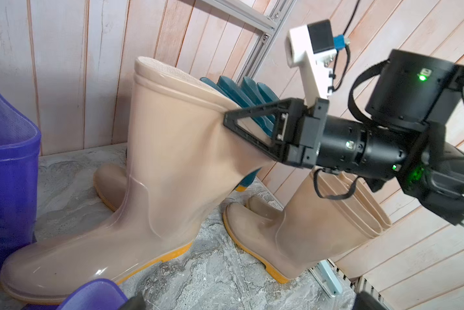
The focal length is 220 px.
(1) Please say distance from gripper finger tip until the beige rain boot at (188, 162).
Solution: 20 cm
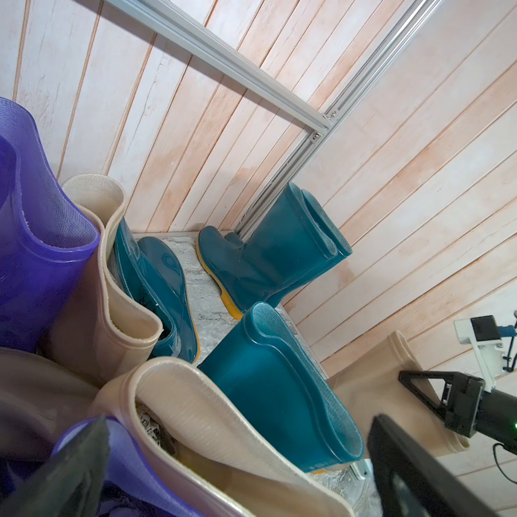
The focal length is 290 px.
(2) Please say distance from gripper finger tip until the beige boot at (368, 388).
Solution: 44 cm
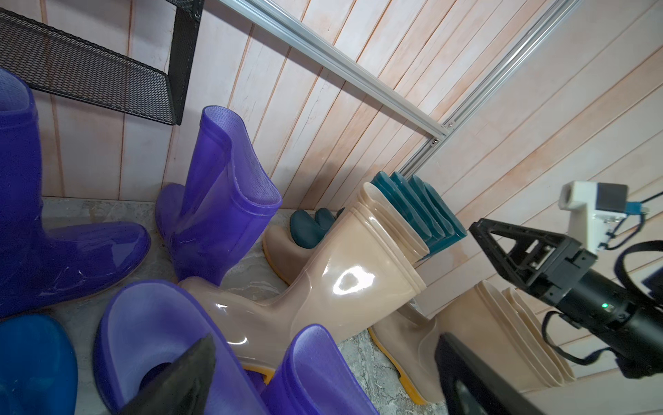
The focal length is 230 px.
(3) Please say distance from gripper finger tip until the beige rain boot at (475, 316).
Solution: 43 cm
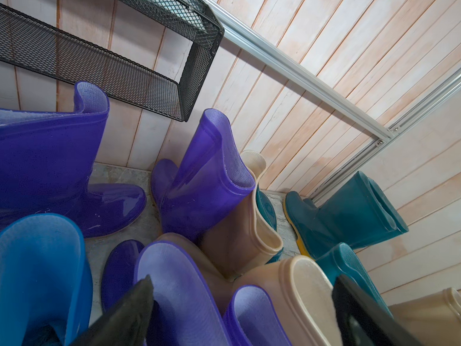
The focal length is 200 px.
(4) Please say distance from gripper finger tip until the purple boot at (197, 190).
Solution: 22 cm
